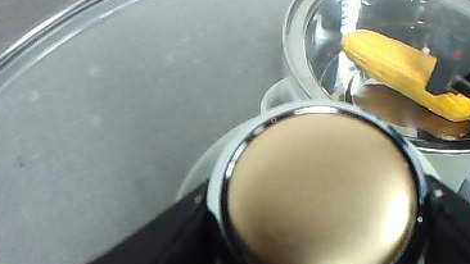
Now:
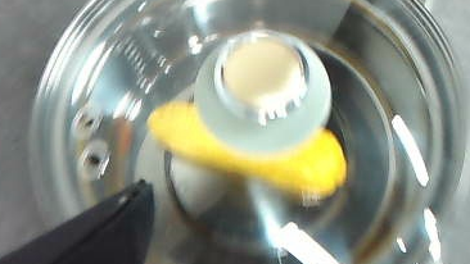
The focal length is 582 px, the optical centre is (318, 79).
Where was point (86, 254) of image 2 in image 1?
on the gripper
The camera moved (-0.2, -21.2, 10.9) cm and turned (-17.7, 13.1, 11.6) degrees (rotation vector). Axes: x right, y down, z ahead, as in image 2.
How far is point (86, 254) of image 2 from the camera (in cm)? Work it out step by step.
In image 1: it moves with the camera, so can't triangulate
Depth by eye ≈ 10.0 cm
